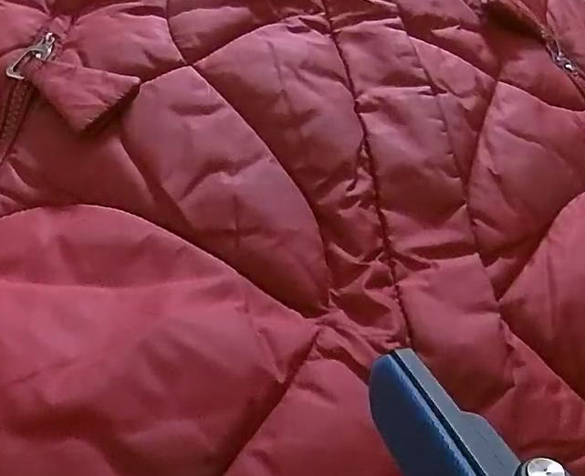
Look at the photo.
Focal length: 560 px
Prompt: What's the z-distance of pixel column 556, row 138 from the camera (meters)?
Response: Maybe 0.274 m.

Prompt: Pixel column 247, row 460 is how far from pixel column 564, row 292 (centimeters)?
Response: I get 15.2 cm.

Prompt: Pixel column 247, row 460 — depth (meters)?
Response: That's 0.188 m.

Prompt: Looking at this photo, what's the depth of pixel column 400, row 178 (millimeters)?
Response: The camera is 252 mm from pixel column 400, row 178.

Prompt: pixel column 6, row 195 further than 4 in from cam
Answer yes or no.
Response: yes

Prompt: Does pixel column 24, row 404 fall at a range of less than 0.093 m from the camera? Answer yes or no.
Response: no

